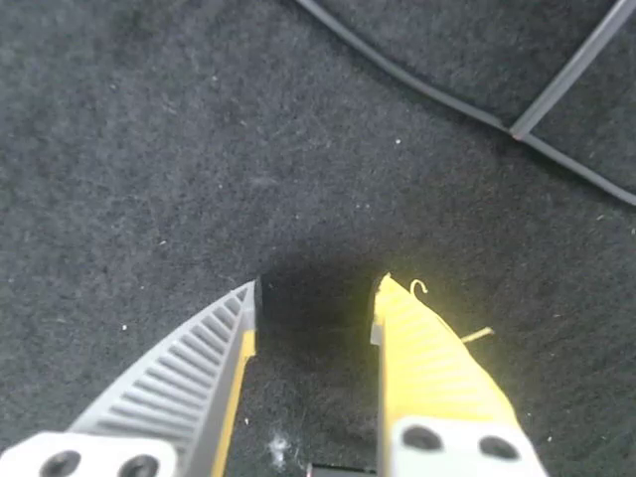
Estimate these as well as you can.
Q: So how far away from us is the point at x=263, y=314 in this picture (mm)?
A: 125 millimetres
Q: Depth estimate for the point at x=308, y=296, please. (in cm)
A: 12 centimetres
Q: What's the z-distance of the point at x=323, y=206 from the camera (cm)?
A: 12 centimetres
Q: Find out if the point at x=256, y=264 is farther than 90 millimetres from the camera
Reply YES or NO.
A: YES
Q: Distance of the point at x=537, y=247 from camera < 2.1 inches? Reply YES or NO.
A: NO
